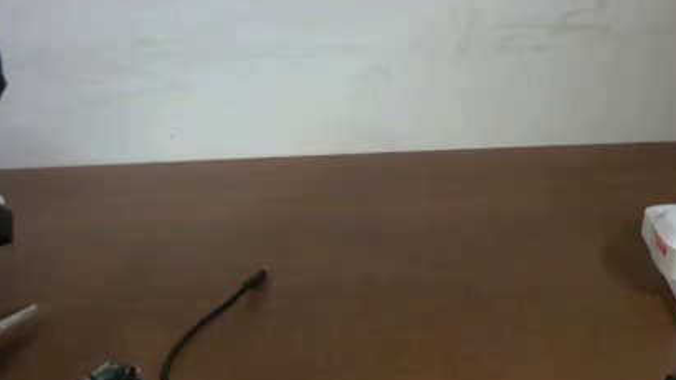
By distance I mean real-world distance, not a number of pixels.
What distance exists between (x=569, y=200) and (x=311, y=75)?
1.013 ft

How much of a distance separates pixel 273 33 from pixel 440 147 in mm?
225

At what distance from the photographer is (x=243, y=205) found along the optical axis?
563 mm

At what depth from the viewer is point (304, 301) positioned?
1.331 ft

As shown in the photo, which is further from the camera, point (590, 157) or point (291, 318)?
point (590, 157)

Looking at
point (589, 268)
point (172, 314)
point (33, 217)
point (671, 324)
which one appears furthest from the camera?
point (33, 217)

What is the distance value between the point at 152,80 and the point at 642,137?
0.56 metres

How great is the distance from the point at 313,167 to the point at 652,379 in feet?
1.36

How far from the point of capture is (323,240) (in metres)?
0.48

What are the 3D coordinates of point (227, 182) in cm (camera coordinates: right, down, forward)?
(-12.1, -0.8, 62.0)

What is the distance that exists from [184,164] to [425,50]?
323 millimetres

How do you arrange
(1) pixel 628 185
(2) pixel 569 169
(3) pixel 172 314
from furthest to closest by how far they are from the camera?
(2) pixel 569 169 → (1) pixel 628 185 → (3) pixel 172 314

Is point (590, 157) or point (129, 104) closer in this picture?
point (590, 157)

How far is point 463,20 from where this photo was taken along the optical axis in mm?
553

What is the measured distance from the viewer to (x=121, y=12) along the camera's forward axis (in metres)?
0.62

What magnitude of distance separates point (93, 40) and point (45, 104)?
0.11 metres

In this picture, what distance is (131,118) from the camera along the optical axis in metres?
0.68

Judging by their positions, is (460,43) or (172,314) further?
(460,43)

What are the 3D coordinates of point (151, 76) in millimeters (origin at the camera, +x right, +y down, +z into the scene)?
(-211, -129, 645)

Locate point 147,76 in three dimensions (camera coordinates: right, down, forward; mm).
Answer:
(-215, -130, 646)

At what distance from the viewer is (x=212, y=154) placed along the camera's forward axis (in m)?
0.68

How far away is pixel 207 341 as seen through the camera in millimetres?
382

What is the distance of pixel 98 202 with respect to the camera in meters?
0.61
